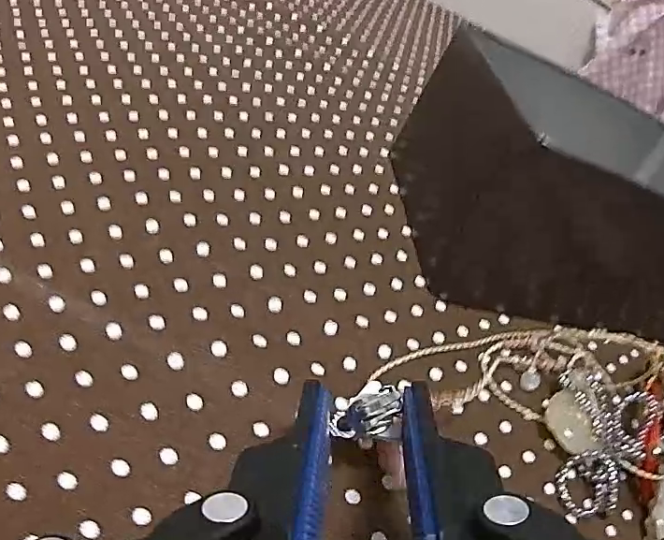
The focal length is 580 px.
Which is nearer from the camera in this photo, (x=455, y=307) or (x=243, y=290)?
(x=243, y=290)

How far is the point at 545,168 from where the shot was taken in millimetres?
157

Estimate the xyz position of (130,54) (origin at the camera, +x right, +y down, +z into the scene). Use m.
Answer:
(-0.089, -0.093, 0.230)

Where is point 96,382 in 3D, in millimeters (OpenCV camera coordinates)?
(-54, 26, 124)

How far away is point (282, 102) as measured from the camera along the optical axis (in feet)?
0.823

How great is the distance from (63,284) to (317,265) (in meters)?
0.080

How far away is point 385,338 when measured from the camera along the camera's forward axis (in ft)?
0.561

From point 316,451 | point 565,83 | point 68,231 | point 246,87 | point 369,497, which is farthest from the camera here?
point 246,87

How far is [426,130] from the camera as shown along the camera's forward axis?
22.1 cm

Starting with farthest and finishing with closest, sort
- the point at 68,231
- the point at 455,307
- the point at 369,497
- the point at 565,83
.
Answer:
the point at 565,83 > the point at 455,307 > the point at 68,231 > the point at 369,497

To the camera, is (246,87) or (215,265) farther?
(246,87)

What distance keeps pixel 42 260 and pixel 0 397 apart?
43mm

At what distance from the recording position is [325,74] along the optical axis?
28.7cm

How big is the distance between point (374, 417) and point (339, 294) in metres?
0.055

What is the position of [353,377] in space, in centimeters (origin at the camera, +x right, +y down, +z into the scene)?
(0.6, 2.9, 15.5)

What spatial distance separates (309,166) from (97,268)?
0.329 ft

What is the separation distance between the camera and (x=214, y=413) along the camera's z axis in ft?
0.431

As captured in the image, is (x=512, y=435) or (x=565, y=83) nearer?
(x=512, y=435)

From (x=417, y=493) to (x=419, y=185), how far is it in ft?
0.495

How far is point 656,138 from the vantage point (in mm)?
226

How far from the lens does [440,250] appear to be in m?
0.192

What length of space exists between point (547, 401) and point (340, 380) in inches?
2.90

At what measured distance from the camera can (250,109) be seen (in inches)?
9.19
